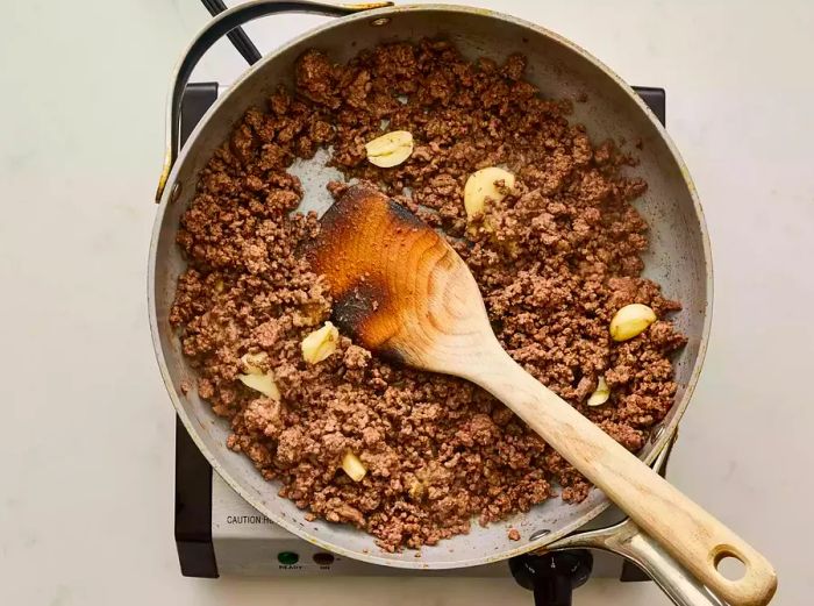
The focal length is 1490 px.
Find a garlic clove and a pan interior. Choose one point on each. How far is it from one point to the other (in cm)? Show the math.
Garlic clove: pixel (485, 189), depth: about 77.3 cm
Pan interior: pixel (601, 122), depth: about 77.6 cm
Gap across the image: about 7.0 cm
Depth gap = 77.6 - 77.3 = 0.3 cm
Total distance = sqrt(gap across the image^2 + depth gap^2) = sqrt(7.0^2 + 0.3^2) = 7.0 cm
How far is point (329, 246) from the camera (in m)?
0.77
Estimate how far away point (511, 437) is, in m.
0.76
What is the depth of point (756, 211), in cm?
83.5
